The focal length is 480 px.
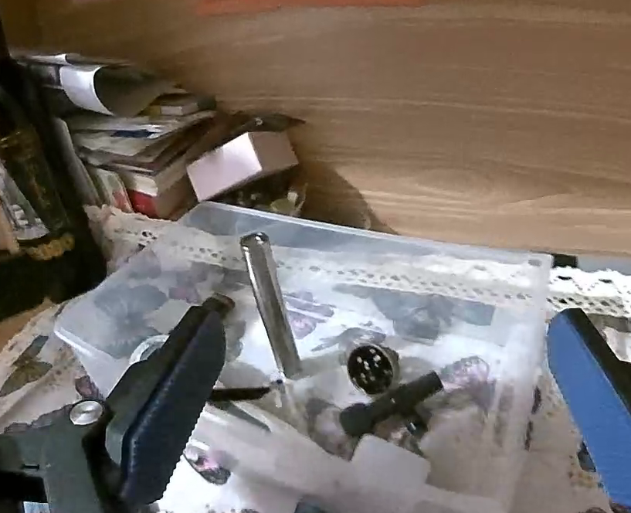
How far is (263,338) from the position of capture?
0.338 meters

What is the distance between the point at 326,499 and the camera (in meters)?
0.229

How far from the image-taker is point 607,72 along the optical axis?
0.285m

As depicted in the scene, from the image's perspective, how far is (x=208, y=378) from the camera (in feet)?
0.348

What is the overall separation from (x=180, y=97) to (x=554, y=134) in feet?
1.111

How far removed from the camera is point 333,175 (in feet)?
1.425

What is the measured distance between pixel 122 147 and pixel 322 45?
18.4 cm

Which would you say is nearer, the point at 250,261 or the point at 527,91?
the point at 250,261

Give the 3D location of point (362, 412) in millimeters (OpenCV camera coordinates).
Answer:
(24, 87, 255)

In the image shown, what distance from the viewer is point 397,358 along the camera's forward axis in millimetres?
289

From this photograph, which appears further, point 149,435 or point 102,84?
point 102,84

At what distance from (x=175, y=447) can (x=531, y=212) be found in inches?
14.49

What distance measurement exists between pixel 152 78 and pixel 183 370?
41.4cm

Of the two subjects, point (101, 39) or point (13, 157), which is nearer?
point (13, 157)

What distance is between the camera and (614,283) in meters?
0.302

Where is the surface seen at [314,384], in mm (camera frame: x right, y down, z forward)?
(-2, 81, 298)

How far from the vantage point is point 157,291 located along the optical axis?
0.373m

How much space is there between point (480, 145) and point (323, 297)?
17.5cm

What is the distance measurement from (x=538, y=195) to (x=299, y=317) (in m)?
0.220

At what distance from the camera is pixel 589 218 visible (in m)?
0.357

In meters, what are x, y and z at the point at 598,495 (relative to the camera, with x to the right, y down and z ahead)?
(0.141, 0.133, 0.198)

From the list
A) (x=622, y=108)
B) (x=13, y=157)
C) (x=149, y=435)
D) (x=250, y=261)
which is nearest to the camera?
(x=149, y=435)

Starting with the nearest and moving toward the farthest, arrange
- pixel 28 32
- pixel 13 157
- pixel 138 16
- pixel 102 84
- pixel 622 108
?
pixel 622 108 < pixel 13 157 < pixel 102 84 < pixel 138 16 < pixel 28 32
